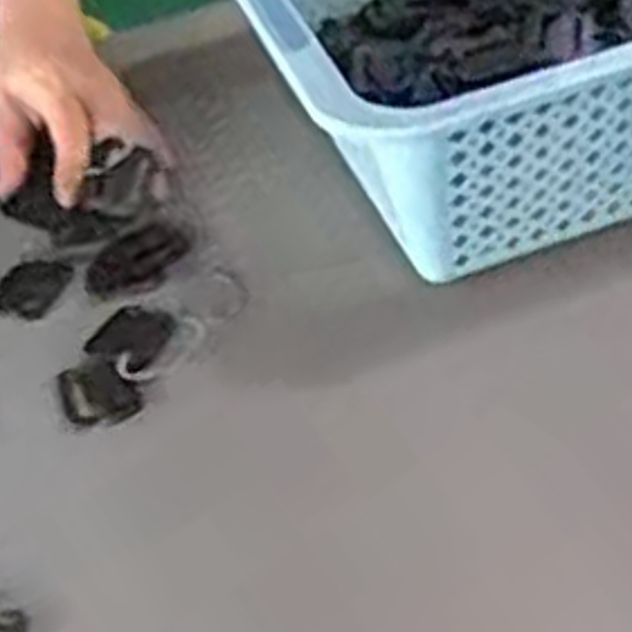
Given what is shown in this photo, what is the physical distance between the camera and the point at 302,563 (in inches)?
21.83

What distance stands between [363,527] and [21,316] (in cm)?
23.8

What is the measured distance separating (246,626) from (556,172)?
0.840ft

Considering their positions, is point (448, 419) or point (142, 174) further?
point (142, 174)

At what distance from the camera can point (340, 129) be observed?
0.604m

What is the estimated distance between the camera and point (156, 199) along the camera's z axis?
2.511ft

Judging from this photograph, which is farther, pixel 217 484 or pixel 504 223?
pixel 504 223

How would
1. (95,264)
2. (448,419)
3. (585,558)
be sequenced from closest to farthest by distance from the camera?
(585,558), (448,419), (95,264)

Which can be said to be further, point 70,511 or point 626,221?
point 626,221

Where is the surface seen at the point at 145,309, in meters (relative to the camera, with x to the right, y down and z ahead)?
(-0.083, -0.003, 0.702)

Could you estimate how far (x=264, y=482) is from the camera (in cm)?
59.6

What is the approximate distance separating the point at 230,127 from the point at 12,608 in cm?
34.2

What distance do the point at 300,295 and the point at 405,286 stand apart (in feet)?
0.170

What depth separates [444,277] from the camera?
2.239 feet

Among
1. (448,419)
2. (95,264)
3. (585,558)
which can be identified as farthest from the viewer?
(95,264)

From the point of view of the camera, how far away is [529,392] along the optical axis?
59.1 cm

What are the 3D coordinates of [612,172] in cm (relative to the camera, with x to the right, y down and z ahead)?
(14.1, -6.9, 66.1)

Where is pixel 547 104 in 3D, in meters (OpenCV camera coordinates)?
(0.101, -0.093, 0.610)

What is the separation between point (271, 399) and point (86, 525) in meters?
0.100

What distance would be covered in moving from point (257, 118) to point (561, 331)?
10.71 inches

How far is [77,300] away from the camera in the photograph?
71.5 centimetres

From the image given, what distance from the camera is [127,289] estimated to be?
714mm

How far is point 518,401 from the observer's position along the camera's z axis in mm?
591
